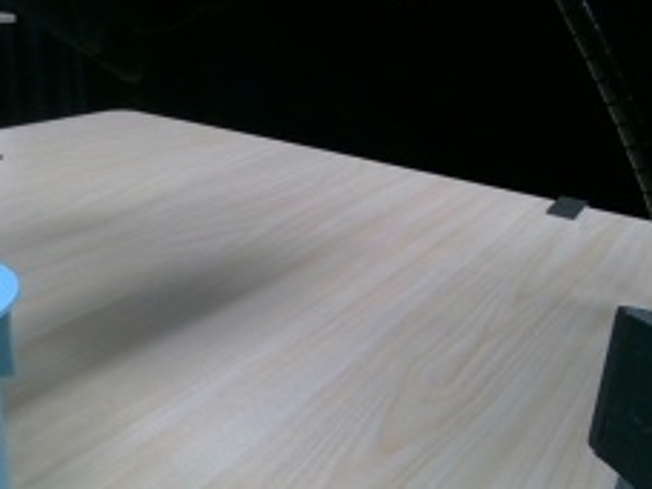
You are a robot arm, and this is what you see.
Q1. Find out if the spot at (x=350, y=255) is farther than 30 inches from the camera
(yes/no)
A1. no

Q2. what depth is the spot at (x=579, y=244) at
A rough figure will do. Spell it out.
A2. seventeen inches

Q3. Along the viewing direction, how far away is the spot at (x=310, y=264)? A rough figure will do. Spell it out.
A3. fifteen inches

